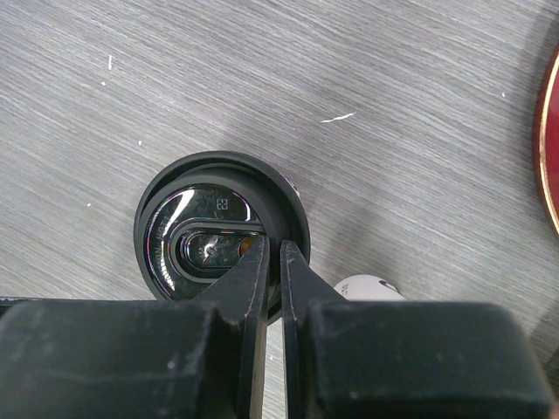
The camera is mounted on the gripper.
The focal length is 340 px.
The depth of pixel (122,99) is 10.8 in.
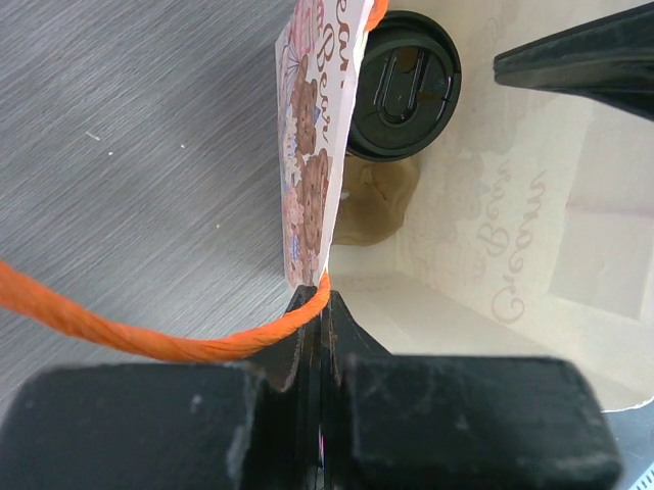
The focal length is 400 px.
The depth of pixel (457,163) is 10.9 in.
